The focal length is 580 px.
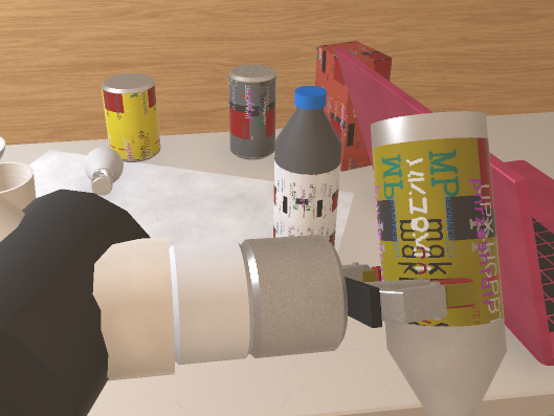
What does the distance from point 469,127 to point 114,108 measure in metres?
0.543

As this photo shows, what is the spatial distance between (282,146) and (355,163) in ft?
0.836

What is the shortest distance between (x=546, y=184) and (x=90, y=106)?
2.699 ft

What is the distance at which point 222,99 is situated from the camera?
1.166 meters

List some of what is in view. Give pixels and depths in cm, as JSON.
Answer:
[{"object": "bottle", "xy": [440, 244], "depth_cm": 33.1}, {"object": "bulb", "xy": [103, 169], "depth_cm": 70.7}, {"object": "can", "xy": [132, 116], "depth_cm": 76.3}]

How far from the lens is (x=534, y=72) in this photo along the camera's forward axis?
4.130 feet

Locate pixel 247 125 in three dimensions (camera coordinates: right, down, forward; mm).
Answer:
(-41, -114, 784)

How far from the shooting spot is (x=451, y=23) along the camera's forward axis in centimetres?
116.7

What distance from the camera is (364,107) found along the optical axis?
0.640 m

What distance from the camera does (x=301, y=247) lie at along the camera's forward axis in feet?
1.071

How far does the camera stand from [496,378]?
49.5cm

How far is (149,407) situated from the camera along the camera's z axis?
45.7 cm

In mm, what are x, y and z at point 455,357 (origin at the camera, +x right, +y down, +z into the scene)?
(97, 81, 331)

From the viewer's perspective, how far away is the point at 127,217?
32.8 cm
